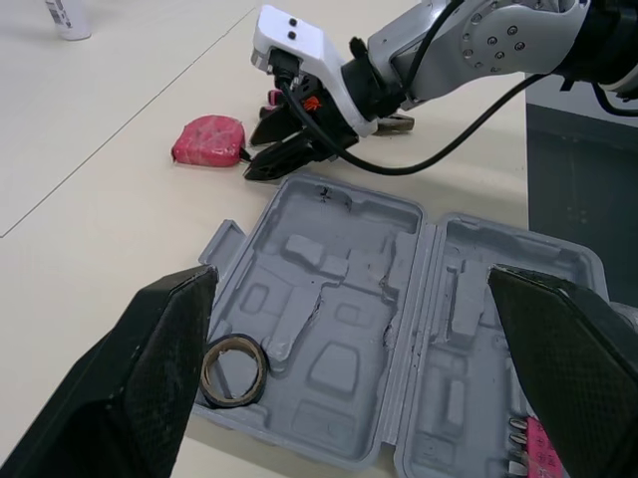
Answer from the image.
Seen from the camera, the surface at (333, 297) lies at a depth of 27.3 centimeters.
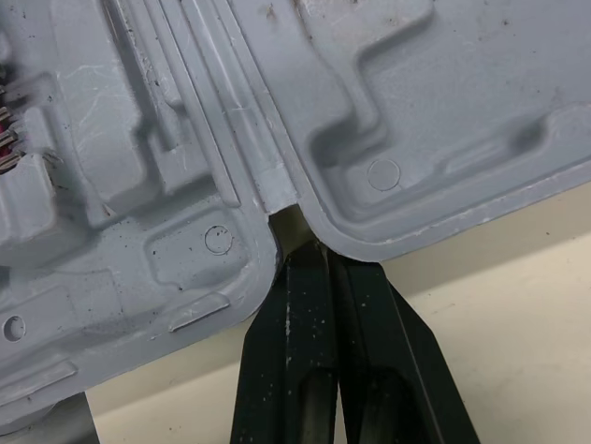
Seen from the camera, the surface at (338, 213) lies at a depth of 7.9 centimeters.
